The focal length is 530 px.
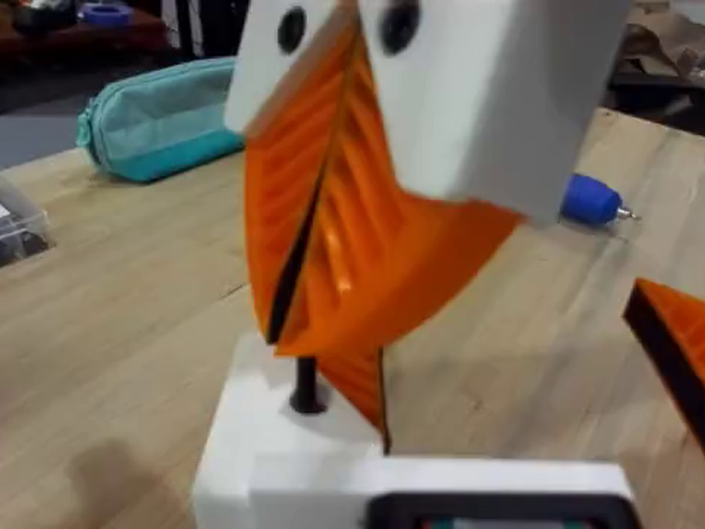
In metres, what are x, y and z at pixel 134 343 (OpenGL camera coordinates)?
(-0.154, -0.056, -0.387)

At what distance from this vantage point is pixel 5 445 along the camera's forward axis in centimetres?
31.6

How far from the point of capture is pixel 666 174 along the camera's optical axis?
0.690 m

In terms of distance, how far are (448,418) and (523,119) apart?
281 mm

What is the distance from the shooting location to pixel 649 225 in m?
0.577

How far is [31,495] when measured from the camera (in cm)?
29.3

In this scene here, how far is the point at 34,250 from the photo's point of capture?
1.512 feet

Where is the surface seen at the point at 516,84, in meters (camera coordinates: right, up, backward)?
(0.030, 0.033, -0.097)

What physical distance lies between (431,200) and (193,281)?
0.371 m

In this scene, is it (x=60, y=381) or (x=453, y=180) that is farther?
(x=60, y=381)

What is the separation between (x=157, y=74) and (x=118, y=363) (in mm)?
331

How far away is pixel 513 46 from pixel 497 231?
0.038 meters

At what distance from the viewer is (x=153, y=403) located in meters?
0.346

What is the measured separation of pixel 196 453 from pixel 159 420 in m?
0.035

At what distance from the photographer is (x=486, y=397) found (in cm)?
36.5

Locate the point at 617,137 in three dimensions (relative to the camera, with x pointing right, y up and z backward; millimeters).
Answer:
(397, 190, -784)

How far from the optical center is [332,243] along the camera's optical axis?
0.442 feet

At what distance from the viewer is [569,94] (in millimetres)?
107

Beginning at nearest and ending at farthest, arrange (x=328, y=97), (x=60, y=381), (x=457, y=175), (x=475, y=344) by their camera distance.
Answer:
(x=457, y=175) < (x=328, y=97) < (x=60, y=381) < (x=475, y=344)

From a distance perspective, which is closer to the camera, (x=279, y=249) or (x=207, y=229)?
(x=279, y=249)

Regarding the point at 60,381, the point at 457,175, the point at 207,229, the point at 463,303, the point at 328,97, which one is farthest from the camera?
the point at 207,229

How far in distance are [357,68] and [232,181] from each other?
47.7 centimetres

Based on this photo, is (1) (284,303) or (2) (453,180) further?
(1) (284,303)
